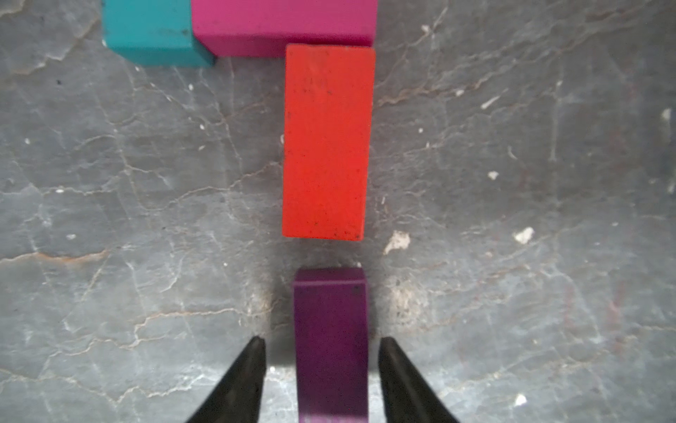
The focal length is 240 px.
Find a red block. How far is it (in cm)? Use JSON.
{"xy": [325, 143], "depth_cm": 8.0}
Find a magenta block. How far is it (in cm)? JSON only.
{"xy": [282, 25], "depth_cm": 7.6}
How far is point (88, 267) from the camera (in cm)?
10.5
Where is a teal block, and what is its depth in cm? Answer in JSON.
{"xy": [153, 33], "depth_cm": 7.8}
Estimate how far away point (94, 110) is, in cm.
9.6
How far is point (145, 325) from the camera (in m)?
0.108
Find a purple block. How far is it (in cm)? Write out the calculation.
Pixel: (329, 330)
Endpoints: (295, 346), (368, 345)
Apparent span = sqrt((368 - 295)^2 + (346 - 345)^2) = 73 px
True span: about 2.7 cm
Distance from the camera = focal length * true span / apparent span = 240 * 2.7 / 73 = 8.9 cm
